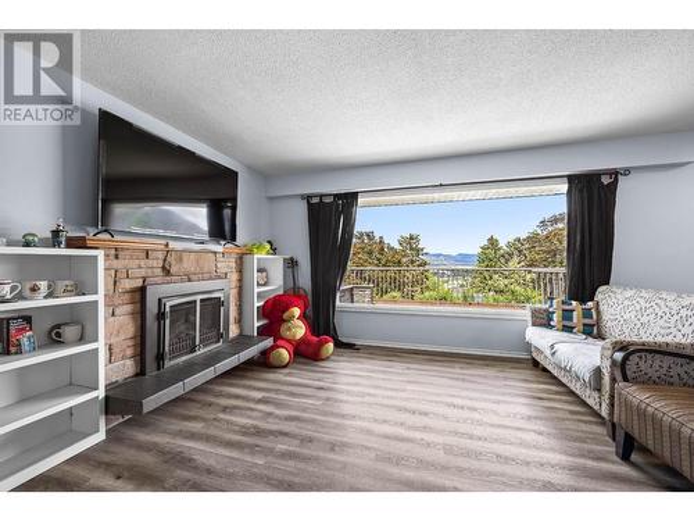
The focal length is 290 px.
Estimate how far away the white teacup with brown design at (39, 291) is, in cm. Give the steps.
Edges: (21, 290), (53, 290)
Physical size ≈ 16.2 cm
Apparent size = 53 − 21 = 32 px
Distance from the camera = focal length × physical size ÷ apparent size = 290 × 16.2 ÷ 32 = 146.8 cm
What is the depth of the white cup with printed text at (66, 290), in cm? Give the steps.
Edges: (52, 289), (78, 289)
Physical size ≈ 14.2 cm
Apparent size = 78 − 52 = 26 px
Distance from the camera = focal length × physical size ÷ apparent size = 290 × 14.2 ÷ 26 = 158.4 cm
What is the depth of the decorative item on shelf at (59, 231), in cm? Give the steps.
Edges: (58, 218), (58, 248)
Physical size ≈ 16.4 cm
Apparent size = 248 − 218 = 30 px
Distance from the camera = focal length × physical size ÷ apparent size = 290 × 16.4 ÷ 30 = 158.5 cm
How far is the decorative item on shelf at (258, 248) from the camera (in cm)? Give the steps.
Edges: (245, 249), (273, 247)
Physical size ≈ 33.4 cm
Apparent size = √((273 − 245)² + (249 − 247)²) = 28 px
Distance from the camera = focal length × physical size ÷ apparent size = 290 × 33.4 ÷ 28 = 345.9 cm
